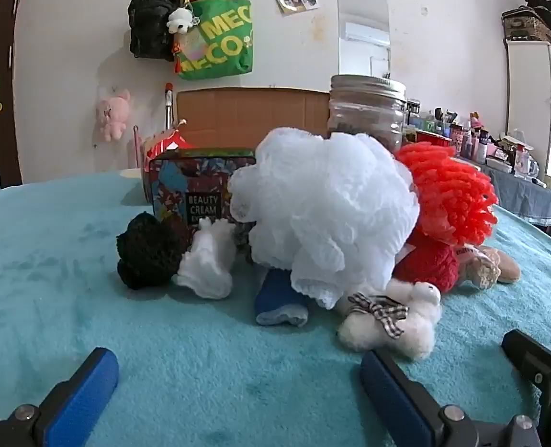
Tell me: the orange-red puff near x=449, y=189 or the checked bow near x=387, y=323, which is nearer the camera?
That's the checked bow.
Is the separation between the black knit ball near x=147, y=251 and the camera under 10 inches?
Yes
What's the distance between the teal blanket near x=190, y=390 and the patterned cream box near x=195, y=189? (Unit: inches)
I get 4.8 inches.
How much distance separates the camera from the blue sock near x=279, y=301? (Unit: inches)
Its depth is about 5.2 inches.
Please report the distance between the lens and the teal blanket near x=190, y=390. (Unit: inches)
It's roughly 3.6 inches from the lens.
